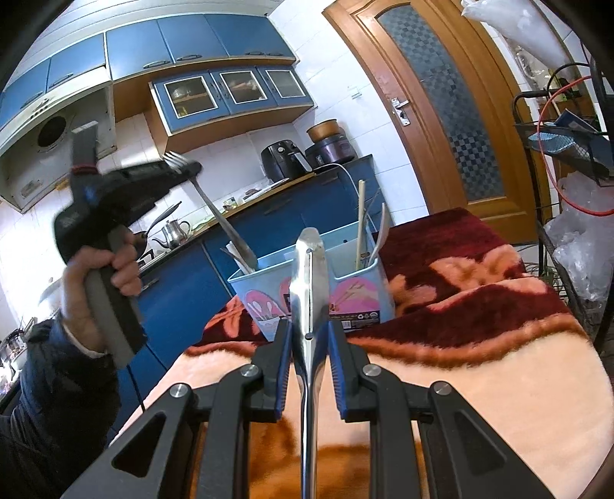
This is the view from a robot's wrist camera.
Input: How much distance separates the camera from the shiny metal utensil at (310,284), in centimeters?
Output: About 13.0 centimeters from the camera.
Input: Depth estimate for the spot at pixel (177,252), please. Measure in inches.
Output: The camera is 28.4 inches from the spot at pixel (177,252).
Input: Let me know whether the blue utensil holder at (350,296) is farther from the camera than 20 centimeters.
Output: yep
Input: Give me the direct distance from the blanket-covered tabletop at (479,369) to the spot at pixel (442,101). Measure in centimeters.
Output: Around 136.3 centimeters, point to point.
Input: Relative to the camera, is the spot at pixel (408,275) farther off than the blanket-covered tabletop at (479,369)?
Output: yep
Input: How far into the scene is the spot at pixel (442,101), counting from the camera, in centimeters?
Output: 88.3 centimeters from the camera.
